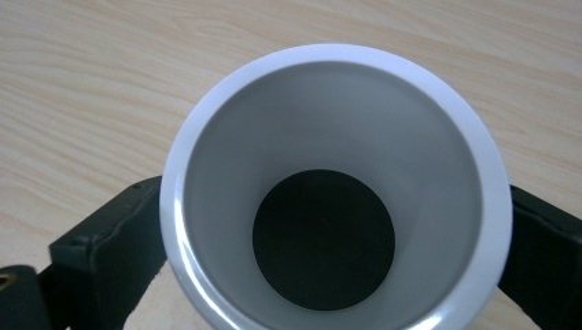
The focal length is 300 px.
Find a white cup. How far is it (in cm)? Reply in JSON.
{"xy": [338, 107], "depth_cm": 9.3}
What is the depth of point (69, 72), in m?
0.229
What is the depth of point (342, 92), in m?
0.088
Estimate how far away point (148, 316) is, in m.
0.155
